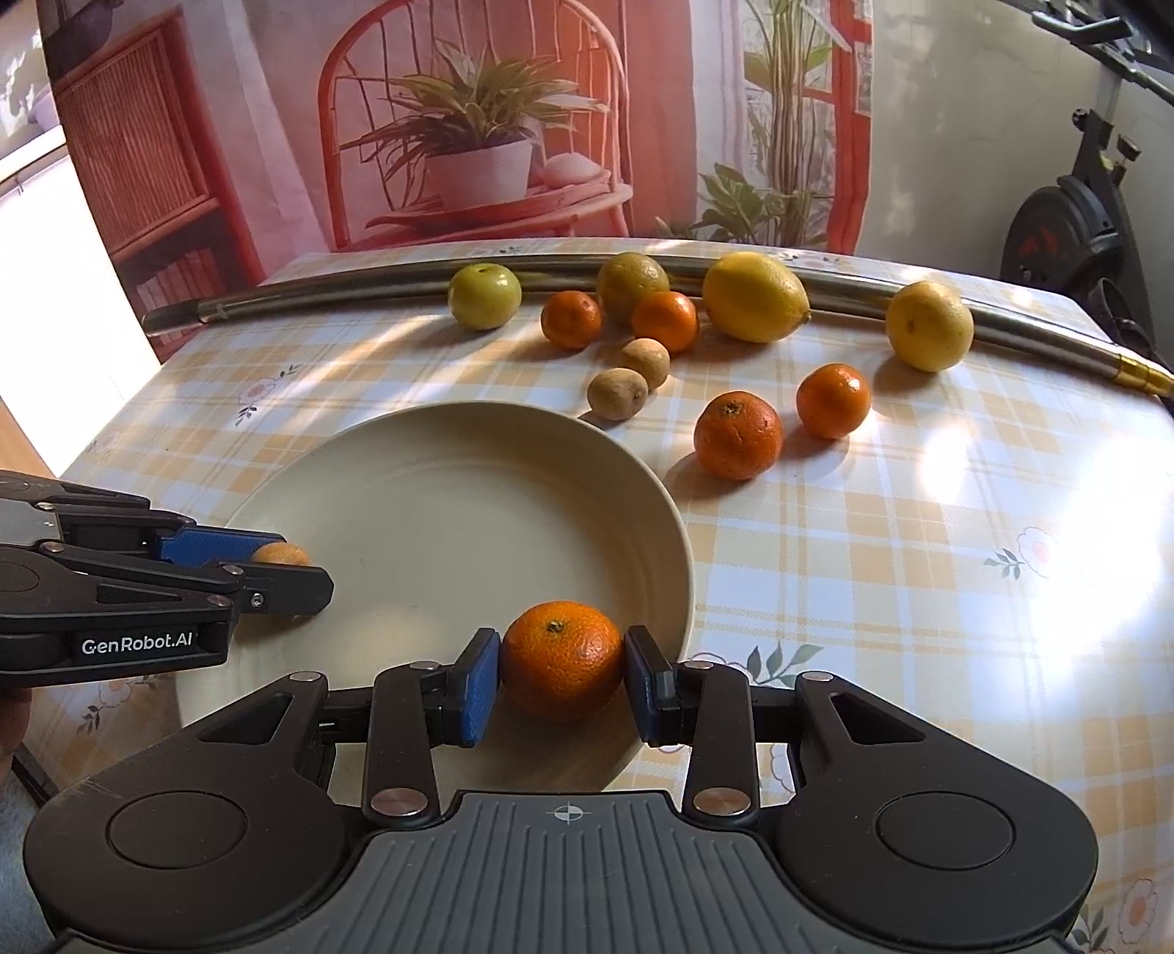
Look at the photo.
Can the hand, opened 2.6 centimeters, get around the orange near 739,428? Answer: No.
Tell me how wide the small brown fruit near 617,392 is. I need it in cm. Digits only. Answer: 2.9
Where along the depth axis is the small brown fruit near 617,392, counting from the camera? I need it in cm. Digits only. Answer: 25.1
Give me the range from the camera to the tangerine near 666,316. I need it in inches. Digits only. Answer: 11.2
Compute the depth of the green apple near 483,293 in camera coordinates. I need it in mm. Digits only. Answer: 320
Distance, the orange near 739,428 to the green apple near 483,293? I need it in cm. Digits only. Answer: 19.2
